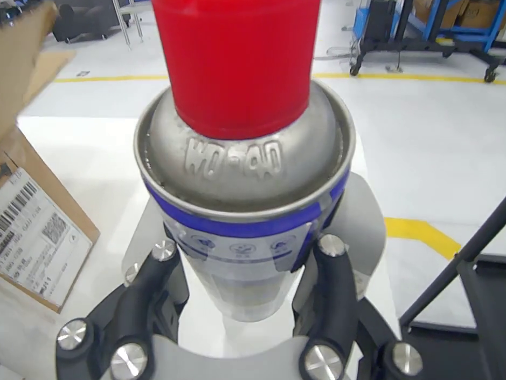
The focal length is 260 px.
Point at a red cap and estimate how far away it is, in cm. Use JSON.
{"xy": [235, 11], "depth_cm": 4.2}
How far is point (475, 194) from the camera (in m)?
0.981
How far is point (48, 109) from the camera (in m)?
2.081
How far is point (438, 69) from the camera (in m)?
1.866
